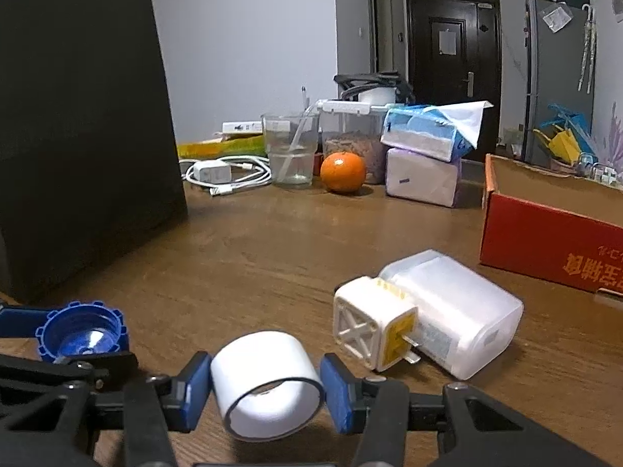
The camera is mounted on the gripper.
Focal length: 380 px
> Moving the center of a region of interest from the white charger block @ x=373, y=321 over to the short white roll, is the horizontal move to the right or left?
Left
> Suppose a hand passes sideways just in front of the lens, blocking the white charger block @ x=373, y=321 earlier than the short white roll. From which side, right or left, did it enter?
Right
> Of the statements the blue cap @ x=81, y=337 is nearer or the short white roll is nearer, regarding closeness to the lens, which one holds?
The short white roll is nearer
